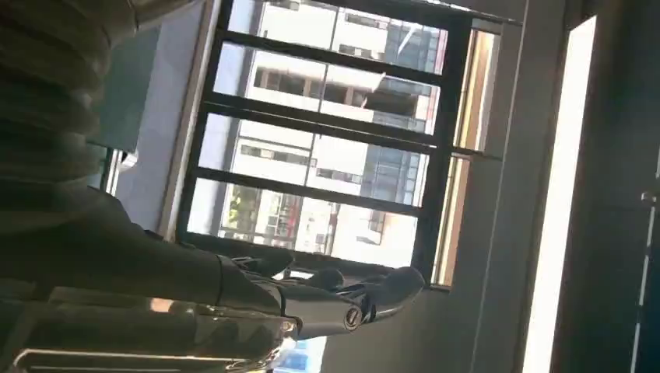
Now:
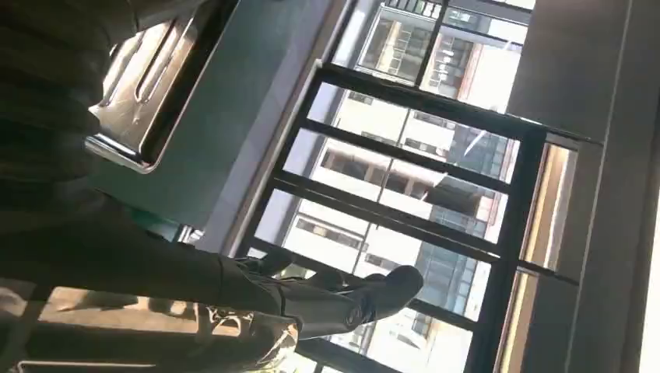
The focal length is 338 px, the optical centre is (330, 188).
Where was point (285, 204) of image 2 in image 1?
[223, 129]
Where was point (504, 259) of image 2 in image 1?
[440, 148]
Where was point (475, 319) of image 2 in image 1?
[419, 206]
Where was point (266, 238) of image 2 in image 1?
[212, 165]
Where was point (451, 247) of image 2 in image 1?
[394, 145]
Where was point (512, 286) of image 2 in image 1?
[448, 172]
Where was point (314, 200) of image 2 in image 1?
[253, 118]
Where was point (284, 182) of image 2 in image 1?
[217, 104]
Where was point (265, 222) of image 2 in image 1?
[206, 150]
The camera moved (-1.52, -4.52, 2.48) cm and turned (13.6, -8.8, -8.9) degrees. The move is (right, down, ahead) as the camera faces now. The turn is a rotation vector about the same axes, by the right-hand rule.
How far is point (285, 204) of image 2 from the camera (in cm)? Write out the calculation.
In image 1: (223, 129)
Lens distortion: small
With the camera's turn undone = (223, 129) rotated by (-13.6, 8.8, 8.9) degrees = (283, 199)
Disparity in y = 199 - 204 = -5 px, too small to triangulate
Depth ≈ 282.6 cm
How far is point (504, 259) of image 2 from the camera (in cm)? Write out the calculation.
In image 1: (440, 148)
Lens distortion: small
With the camera's turn undone = (440, 148) rotated by (-13.6, 8.8, 8.9) degrees = (501, 252)
Disparity in y = 252 - 259 = -7 px, too small to triangulate
Depth ≈ 236.7 cm
